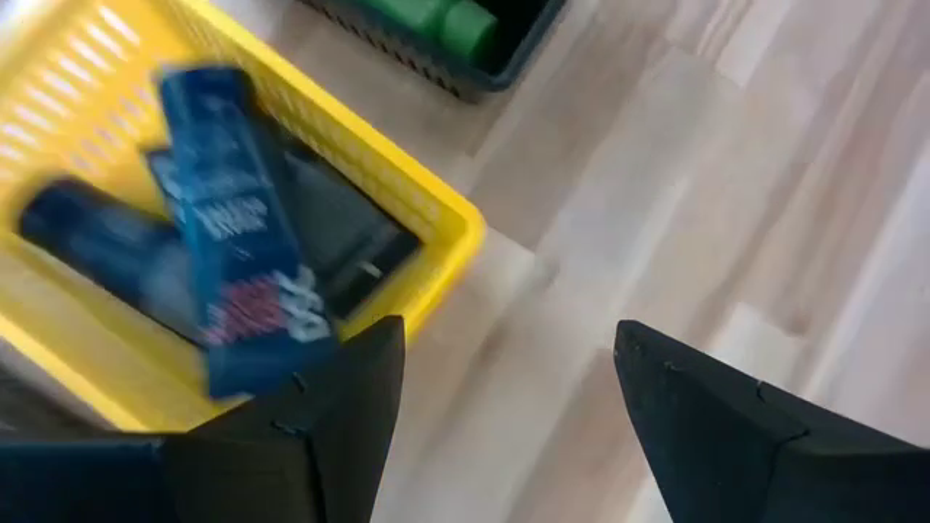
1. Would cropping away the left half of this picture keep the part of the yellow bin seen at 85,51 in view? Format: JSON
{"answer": "no"}
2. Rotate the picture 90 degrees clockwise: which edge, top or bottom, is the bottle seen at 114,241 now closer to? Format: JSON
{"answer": "top"}
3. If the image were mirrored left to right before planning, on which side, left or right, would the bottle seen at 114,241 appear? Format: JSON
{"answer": "right"}
